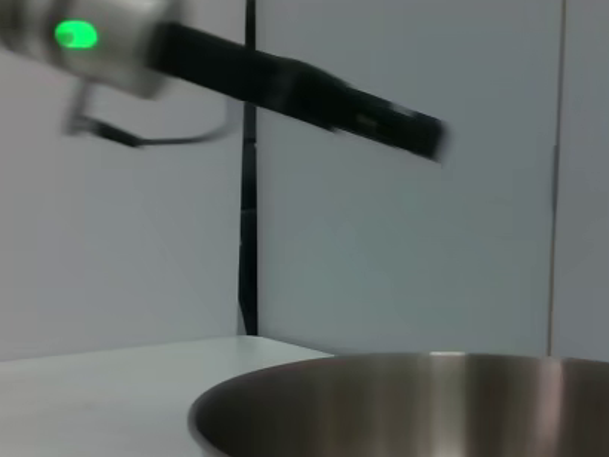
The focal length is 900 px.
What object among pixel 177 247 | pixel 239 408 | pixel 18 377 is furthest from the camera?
pixel 177 247

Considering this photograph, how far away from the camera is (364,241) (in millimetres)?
828

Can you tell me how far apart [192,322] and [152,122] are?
0.706 feet

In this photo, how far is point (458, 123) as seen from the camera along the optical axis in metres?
0.729

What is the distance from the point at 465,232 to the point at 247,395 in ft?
1.361

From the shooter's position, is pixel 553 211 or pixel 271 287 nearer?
pixel 553 211

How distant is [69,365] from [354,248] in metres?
0.288

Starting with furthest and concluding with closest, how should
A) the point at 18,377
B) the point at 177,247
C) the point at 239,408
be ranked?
1. the point at 177,247
2. the point at 18,377
3. the point at 239,408

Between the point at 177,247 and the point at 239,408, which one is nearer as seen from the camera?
the point at 239,408

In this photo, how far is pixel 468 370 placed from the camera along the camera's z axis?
40.2cm

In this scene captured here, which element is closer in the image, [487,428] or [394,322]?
[487,428]

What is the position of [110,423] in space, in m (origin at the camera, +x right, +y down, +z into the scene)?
(-0.138, 0.139, 0.640)

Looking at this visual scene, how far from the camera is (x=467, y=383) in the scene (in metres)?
0.399

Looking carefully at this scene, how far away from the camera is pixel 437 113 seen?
2.445 ft

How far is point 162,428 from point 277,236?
341 mm

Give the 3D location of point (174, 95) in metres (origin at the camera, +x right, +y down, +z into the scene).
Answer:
(-0.129, -0.132, 0.906)

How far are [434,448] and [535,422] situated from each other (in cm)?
4.5

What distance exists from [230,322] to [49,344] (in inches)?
7.82

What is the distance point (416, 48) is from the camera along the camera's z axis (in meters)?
0.758

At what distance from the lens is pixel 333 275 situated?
2.846 ft

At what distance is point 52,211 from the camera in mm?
853

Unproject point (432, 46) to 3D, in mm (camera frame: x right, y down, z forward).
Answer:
(106, -149, 744)

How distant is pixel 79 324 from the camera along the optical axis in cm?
88.4
